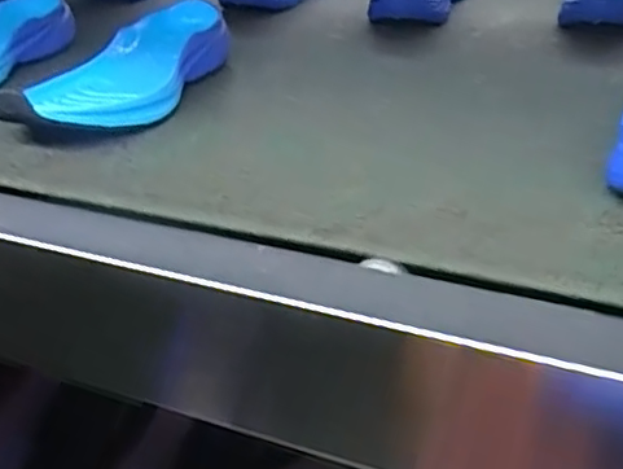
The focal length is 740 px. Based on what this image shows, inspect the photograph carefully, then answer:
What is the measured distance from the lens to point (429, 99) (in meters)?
0.574

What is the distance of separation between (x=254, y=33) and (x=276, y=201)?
14.83 inches

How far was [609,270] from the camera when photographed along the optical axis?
0.364 meters

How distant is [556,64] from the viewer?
25.17 inches

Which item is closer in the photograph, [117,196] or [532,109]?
[117,196]

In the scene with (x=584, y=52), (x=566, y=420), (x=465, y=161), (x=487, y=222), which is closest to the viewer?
(x=487, y=222)

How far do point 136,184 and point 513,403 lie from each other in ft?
1.221

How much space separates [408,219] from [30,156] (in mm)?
264

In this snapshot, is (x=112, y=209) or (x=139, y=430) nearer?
(x=112, y=209)

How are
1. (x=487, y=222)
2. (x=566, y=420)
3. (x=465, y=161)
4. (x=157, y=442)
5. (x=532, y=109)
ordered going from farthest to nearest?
(x=157, y=442)
(x=566, y=420)
(x=532, y=109)
(x=465, y=161)
(x=487, y=222)

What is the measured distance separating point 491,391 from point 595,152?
24.9 cm

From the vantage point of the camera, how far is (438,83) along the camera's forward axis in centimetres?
60.4

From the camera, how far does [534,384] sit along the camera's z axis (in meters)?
0.629

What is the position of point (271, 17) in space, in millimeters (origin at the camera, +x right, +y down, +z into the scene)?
(-44, -238, 815)

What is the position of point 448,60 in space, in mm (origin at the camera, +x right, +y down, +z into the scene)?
(122, -155, 660)

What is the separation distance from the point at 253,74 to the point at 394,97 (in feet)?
0.478

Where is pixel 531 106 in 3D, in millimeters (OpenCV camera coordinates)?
(162, -94, 546)

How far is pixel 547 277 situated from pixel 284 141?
0.737 feet

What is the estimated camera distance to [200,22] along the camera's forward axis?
635mm

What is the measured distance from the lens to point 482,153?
48.5 centimetres

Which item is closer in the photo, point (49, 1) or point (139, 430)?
point (49, 1)

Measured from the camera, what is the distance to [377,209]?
42.8cm

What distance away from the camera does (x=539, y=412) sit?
2.058 ft
